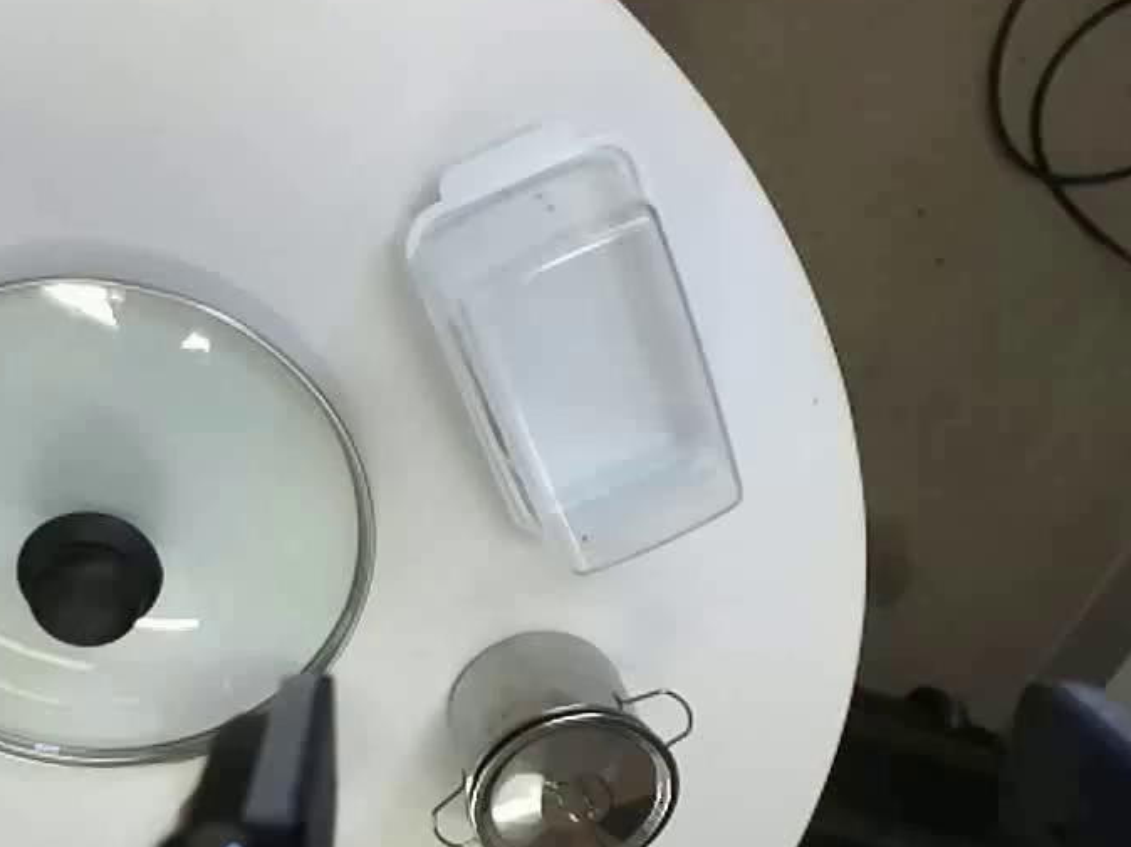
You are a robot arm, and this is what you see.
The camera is 48.8 cm above the table.
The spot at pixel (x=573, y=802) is 7.9 cm above the table.
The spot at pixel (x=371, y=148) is 0.0 cm above the table.
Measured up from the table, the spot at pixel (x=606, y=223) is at 3.0 cm.
